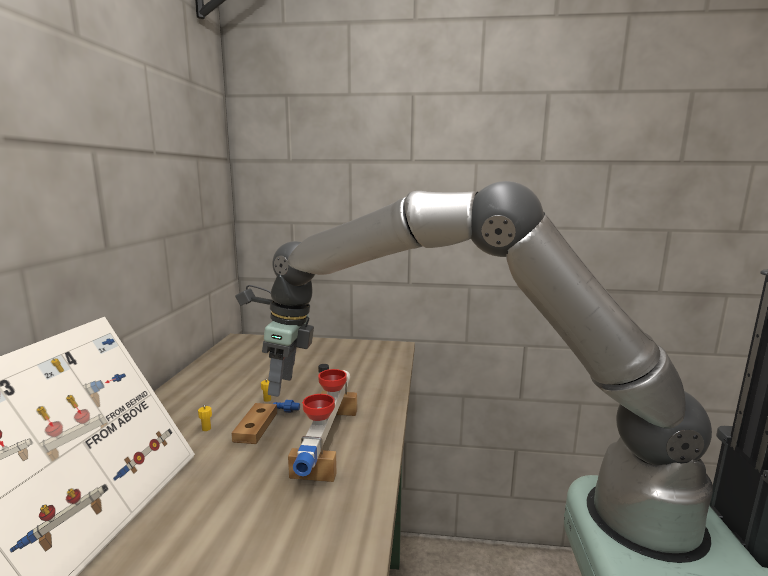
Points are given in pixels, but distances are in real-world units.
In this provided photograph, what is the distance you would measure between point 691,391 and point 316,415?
1.349 metres

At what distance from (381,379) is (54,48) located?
953 mm

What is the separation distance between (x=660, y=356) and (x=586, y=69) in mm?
1026

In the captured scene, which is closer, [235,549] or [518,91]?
[235,549]

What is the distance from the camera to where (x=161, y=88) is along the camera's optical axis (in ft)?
3.586

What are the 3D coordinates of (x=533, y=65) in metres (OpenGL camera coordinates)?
(0.439, 0.653, -1.302)

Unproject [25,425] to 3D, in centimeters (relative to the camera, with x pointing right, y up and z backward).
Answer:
(-48.8, -18.7, -60.3)

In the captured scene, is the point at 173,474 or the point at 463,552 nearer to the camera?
the point at 173,474

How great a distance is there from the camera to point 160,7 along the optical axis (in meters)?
1.078

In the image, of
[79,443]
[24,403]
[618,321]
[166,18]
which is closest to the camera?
[618,321]

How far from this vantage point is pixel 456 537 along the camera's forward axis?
1719 millimetres

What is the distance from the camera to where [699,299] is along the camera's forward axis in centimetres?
140.8

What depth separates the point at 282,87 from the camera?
1.393 m

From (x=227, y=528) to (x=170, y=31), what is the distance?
1.149 metres

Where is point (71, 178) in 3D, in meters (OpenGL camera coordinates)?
(-0.586, 0.205, -0.831)

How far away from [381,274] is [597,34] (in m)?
0.947

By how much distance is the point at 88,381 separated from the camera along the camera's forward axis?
711mm

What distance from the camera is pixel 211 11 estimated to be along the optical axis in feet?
4.055

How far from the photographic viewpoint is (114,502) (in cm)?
66.1

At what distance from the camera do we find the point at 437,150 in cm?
138.7

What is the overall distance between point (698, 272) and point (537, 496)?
37.49 inches

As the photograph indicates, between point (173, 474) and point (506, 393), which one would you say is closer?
point (173, 474)

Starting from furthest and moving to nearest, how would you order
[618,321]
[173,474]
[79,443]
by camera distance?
[173,474] > [79,443] > [618,321]
